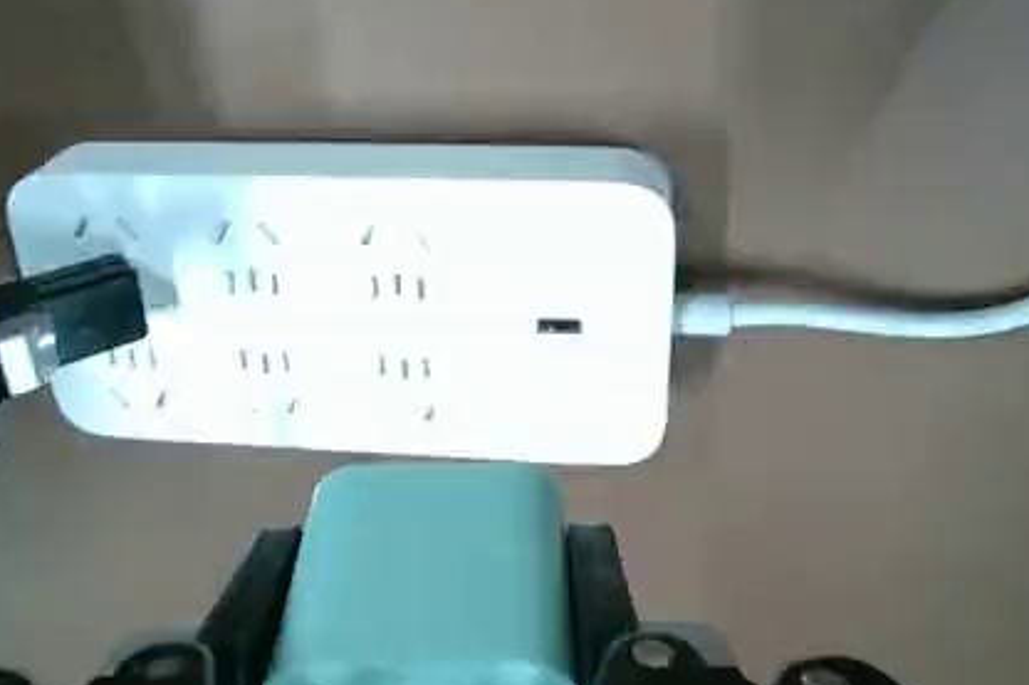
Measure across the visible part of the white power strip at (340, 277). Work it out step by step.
Real size ≈ 9.1 cm
Endpoints: (338, 450), (342, 144)
Size in the image = √((342 - 338)² + (450 - 144)²) = 306 px
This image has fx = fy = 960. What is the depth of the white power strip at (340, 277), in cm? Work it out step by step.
Depth = focal length · real size / size in the image = 960 · 9.1 / 306 = 28.5 cm
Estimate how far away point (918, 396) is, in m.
0.29
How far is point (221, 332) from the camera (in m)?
0.27
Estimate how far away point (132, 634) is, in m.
0.36
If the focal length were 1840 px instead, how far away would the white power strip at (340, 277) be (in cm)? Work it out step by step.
Depth = focal length · real size / size in the image = 1840 · 9.1 / 306 = 54.7 cm
